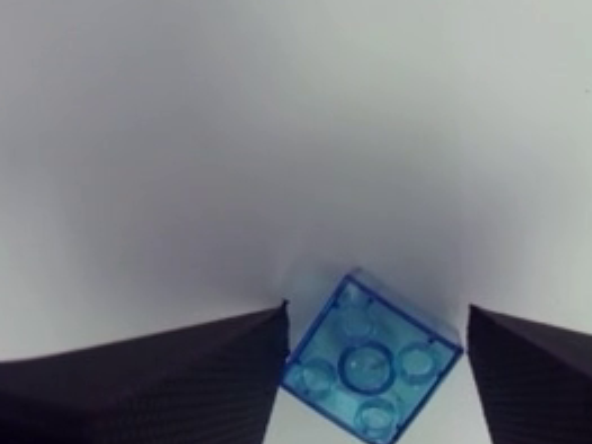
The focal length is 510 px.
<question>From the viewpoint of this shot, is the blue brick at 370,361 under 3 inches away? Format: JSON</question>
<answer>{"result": false}</answer>
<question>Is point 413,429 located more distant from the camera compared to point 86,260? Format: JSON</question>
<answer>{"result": false}</answer>
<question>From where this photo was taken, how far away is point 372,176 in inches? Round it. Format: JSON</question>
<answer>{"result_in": 5}</answer>
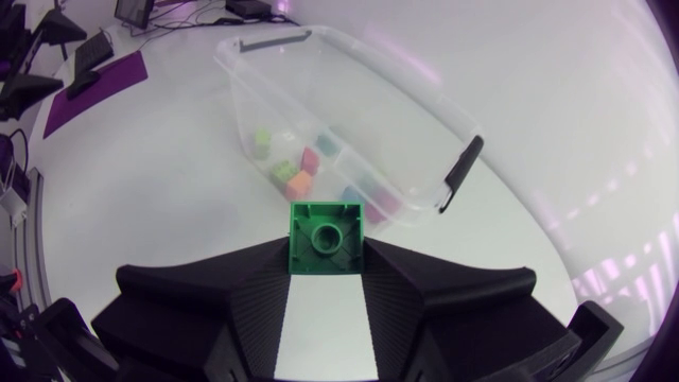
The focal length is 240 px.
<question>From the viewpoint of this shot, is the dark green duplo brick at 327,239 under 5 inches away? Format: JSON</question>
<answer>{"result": true}</answer>
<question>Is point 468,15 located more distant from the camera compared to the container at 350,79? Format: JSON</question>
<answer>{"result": true}</answer>
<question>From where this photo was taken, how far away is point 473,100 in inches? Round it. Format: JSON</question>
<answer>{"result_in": 19}</answer>
